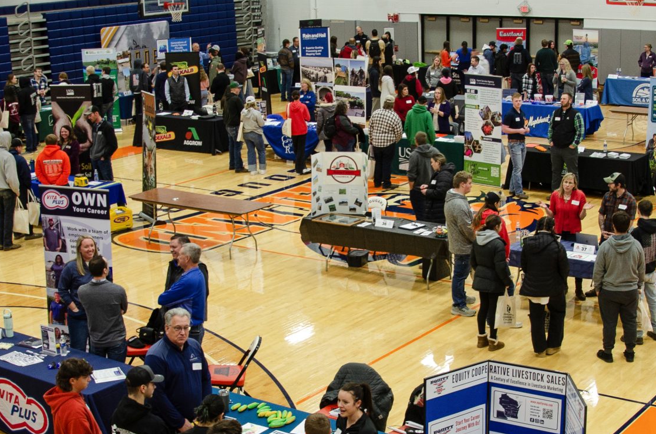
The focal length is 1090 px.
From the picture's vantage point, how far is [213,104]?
2173cm

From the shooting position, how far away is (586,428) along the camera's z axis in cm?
754

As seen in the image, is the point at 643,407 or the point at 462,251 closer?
the point at 643,407

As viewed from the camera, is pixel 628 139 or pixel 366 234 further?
pixel 628 139

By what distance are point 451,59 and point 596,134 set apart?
4.97 m

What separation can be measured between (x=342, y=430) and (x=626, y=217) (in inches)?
175

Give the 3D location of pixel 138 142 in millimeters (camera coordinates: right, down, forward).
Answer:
(-3596, -1425, 20886)

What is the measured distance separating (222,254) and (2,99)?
1065cm

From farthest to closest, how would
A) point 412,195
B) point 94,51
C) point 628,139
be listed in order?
1. point 94,51
2. point 628,139
3. point 412,195

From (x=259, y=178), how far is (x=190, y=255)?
9.53m

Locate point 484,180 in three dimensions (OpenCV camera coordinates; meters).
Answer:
(2.37, -0.55, 16.44)

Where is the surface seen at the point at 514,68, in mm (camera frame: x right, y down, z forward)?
(4304, -3413, 24975)

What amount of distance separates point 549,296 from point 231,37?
21.5 m

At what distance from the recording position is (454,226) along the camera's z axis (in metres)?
11.0

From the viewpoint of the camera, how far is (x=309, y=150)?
18680 millimetres

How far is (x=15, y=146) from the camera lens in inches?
672

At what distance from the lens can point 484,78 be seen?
55.5 feet

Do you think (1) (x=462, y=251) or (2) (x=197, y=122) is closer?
(1) (x=462, y=251)

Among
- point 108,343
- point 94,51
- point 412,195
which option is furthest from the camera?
point 94,51

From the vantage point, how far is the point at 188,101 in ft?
76.7

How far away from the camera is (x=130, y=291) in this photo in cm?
1242

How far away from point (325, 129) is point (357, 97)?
309 cm

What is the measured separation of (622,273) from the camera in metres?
9.62
